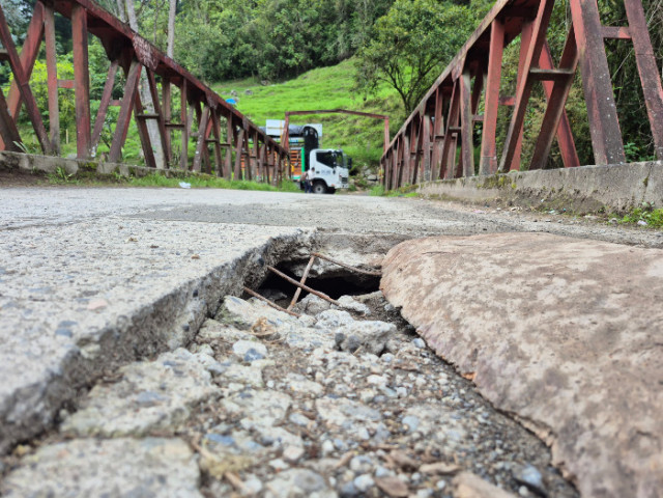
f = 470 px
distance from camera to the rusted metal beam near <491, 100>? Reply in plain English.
The rusted metal beam near <491, 100> has a depth from the camera of 4.263 metres.

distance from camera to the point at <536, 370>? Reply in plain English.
The point at <536, 370> has a depth from the camera of 1.454 metres.

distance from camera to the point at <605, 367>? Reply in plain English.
The point at <605, 367> has a depth from the camera of 1.406 metres.

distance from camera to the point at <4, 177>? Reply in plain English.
The point at <4, 177> has a depth from the camera of 4.028 metres.

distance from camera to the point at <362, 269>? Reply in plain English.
The point at <362, 269> has a depth from the camera of 2.382 metres.

